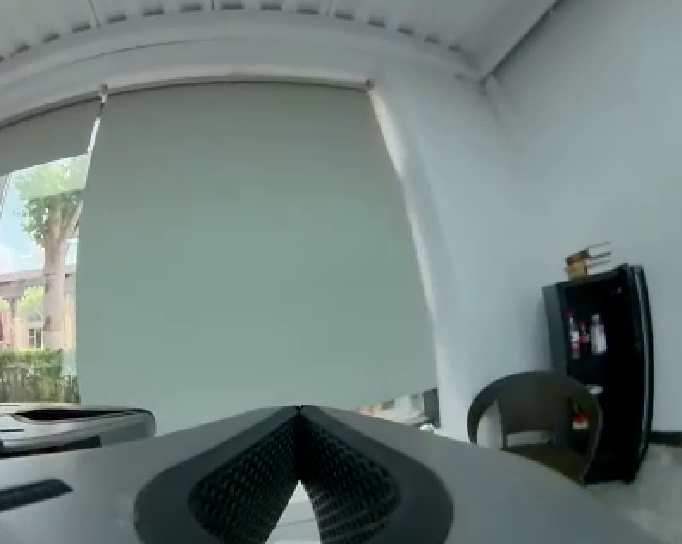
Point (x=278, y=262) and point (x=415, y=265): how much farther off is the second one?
It's 0.25m deeper.

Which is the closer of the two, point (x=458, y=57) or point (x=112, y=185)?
Point (x=112, y=185).

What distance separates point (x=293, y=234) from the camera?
About 1.23m from the camera.

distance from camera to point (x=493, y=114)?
Looks like 1.78m.

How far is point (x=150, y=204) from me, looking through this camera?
Roughly 1.03m.

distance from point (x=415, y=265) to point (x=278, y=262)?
It's about 0.74m.

